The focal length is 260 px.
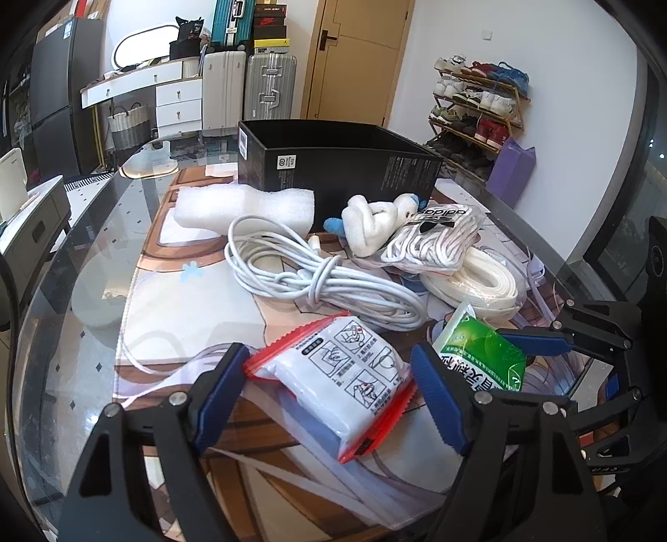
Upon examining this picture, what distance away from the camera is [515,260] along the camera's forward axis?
0.819 feet

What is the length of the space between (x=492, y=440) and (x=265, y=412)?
9.6 cm

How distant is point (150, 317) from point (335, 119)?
261.2 centimetres

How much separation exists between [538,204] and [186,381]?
1758 mm

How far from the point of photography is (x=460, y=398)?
7.2 cm

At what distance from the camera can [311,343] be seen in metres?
0.110

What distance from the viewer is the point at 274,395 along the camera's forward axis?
0.372ft

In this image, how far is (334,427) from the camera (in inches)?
3.57

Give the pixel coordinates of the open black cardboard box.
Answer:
(334, 167)

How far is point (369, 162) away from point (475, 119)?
5.705ft

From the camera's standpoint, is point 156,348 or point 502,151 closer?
point 156,348

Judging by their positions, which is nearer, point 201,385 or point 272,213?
point 201,385

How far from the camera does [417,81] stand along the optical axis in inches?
70.85

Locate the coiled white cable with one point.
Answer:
(317,284)

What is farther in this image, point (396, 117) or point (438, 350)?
point (396, 117)

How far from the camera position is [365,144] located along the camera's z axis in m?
0.290

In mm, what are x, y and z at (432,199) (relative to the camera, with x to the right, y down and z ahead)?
(136, -105, 319)

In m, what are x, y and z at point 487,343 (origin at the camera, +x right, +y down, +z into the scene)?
(0.090, 0.039, 0.126)

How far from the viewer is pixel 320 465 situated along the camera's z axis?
0.300 ft
